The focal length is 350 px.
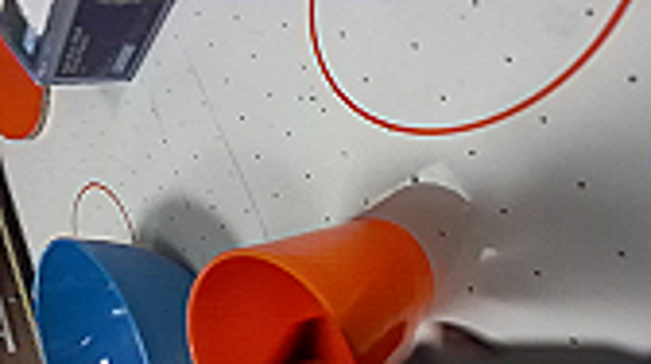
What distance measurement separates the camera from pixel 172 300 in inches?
8.09

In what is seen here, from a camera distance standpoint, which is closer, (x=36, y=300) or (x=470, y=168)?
(x=470, y=168)

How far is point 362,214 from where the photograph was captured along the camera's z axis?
0.171 metres

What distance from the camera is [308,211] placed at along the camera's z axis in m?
0.191

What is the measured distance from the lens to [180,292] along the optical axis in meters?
0.216

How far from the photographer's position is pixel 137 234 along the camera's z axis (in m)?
0.296

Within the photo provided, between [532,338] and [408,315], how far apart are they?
5.4cm

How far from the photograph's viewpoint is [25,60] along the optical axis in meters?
0.220

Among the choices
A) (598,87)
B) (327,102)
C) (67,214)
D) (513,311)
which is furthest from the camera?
(67,214)

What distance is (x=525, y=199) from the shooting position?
0.428 feet

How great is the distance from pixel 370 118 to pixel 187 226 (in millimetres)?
163

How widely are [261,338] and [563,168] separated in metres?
0.133

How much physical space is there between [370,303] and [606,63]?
0.107m

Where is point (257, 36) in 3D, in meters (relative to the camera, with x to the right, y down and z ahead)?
(-0.037, -0.081, 0.194)

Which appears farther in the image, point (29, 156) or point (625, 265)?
point (29, 156)

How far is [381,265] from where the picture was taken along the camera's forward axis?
0.392 ft

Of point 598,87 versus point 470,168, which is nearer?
point 598,87

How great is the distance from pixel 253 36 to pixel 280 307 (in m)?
0.144

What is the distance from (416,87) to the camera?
14.8 cm

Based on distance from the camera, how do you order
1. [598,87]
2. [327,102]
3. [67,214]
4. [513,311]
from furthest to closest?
[67,214] → [327,102] → [513,311] → [598,87]

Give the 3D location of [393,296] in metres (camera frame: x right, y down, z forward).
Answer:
(0.022, 0.038, 0.115)

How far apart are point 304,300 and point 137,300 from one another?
0.308ft

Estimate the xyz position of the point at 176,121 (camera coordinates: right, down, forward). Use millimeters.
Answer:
(-104, -42, 246)
